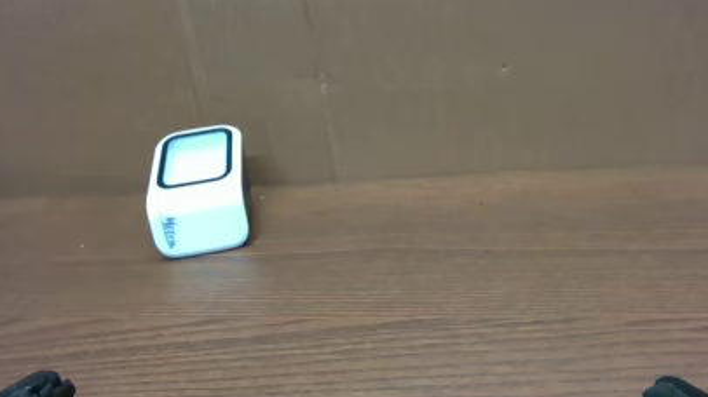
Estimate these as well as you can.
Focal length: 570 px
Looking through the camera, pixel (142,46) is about 25 inches away.
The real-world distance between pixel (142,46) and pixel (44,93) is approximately 6 inches.
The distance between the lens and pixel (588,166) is 23 inches.
